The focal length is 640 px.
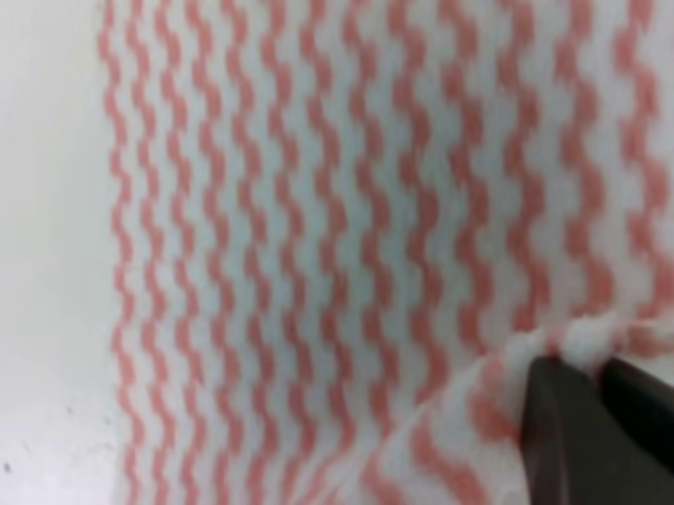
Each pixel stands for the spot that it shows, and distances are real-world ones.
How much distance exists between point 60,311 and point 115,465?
0.062 meters

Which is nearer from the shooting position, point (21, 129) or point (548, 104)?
point (548, 104)

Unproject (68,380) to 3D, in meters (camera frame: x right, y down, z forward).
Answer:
(-0.096, 0.041, 0.241)

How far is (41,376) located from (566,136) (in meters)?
0.207

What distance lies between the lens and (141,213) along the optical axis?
222 mm

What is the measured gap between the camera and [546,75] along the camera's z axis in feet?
0.478

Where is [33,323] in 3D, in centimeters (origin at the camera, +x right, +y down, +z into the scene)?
(-11.4, 2.0, 25.2)

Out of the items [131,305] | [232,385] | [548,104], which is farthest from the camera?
[131,305]

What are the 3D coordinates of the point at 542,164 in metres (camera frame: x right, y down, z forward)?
(0.049, -0.024, 0.146)

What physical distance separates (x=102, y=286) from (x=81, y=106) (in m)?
0.068

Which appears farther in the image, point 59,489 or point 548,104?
point 59,489

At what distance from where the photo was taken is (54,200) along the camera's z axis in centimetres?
24.7

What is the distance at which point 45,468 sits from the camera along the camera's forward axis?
24.6 cm

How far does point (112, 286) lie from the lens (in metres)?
0.230

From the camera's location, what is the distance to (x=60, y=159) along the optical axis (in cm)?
24.6

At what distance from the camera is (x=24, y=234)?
0.255 metres

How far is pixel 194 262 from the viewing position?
19.4 cm

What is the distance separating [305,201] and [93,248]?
102 mm

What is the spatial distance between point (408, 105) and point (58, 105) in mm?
152

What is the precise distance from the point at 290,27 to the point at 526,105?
0.070 meters

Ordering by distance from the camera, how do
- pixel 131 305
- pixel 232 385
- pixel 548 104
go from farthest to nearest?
pixel 131 305, pixel 232 385, pixel 548 104

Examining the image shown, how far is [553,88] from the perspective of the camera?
145mm
